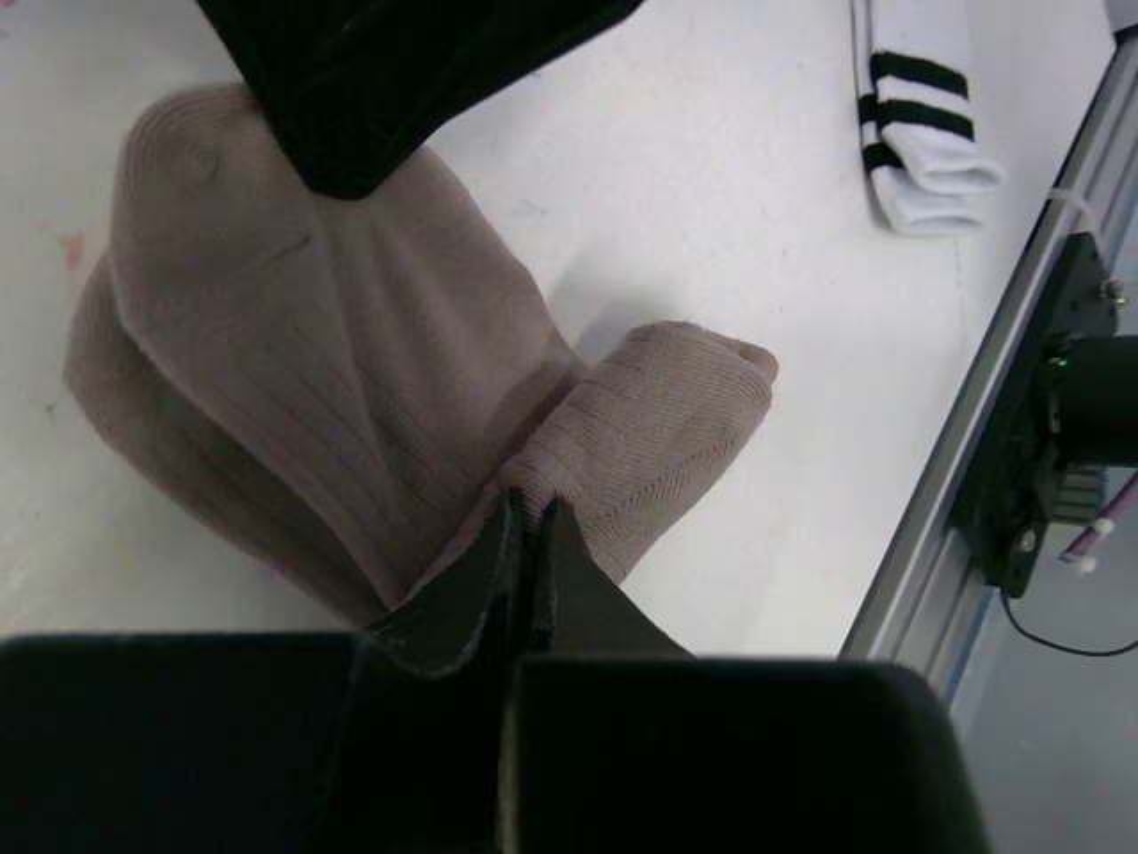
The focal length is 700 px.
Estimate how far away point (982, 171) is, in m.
0.274
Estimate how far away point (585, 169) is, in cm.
18.4
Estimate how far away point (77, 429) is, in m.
0.120
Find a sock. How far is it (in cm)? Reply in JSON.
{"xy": [662, 417], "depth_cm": 14.6}
